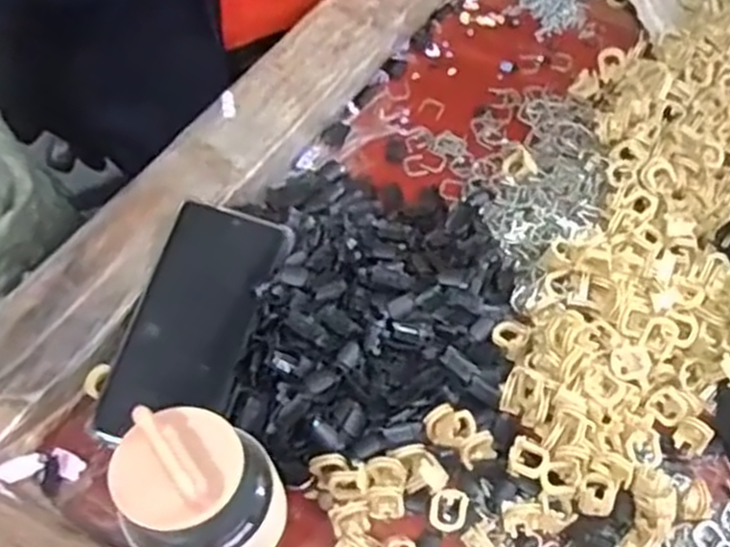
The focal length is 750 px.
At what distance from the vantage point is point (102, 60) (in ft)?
2.428

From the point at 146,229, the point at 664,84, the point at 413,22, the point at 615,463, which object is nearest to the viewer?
the point at 615,463

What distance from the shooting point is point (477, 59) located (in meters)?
0.667

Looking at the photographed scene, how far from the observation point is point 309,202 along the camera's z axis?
0.558 metres

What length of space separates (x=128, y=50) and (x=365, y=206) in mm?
297

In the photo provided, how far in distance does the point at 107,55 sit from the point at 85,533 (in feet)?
1.469

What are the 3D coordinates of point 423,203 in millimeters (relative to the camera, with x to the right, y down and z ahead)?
(46, -51, 580)

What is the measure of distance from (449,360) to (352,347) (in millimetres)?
64

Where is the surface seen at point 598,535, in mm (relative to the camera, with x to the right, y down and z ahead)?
(141, 158, 426)

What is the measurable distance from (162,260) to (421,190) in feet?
0.639

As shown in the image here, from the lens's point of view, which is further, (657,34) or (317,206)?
(657,34)

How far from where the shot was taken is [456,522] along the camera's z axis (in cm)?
43.8

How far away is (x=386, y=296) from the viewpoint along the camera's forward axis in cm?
49.7

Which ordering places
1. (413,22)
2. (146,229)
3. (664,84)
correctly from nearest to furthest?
(146,229)
(664,84)
(413,22)

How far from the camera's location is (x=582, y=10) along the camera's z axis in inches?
27.00

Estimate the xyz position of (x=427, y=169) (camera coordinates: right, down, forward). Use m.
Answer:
(0.051, -0.079, 0.600)

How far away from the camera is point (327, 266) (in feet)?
1.663

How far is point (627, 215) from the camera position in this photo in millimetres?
544

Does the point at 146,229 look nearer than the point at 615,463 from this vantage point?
No

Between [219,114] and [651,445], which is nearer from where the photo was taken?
[651,445]

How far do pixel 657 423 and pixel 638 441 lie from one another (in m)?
0.020

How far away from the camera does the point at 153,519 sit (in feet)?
1.145

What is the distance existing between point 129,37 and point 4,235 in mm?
224
